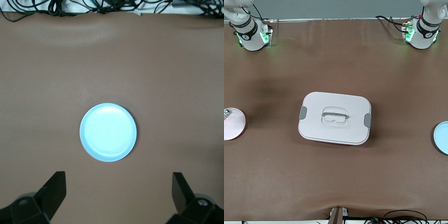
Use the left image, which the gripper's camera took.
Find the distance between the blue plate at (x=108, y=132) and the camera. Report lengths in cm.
58.2cm.
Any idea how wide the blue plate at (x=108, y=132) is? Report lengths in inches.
7.3in.
